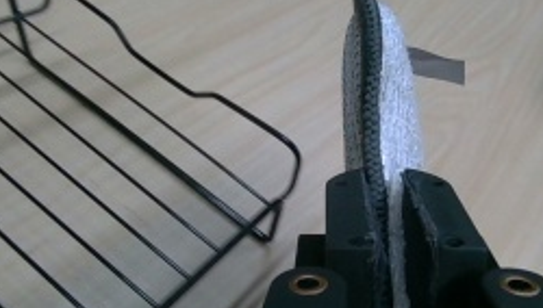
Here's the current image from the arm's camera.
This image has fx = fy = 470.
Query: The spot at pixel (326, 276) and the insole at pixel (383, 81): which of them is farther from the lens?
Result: insole at pixel (383, 81)
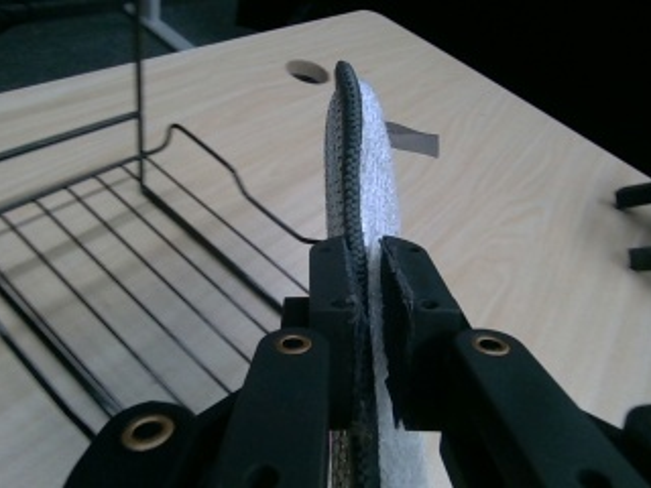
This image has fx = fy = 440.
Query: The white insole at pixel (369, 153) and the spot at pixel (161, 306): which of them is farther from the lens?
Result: spot at pixel (161, 306)
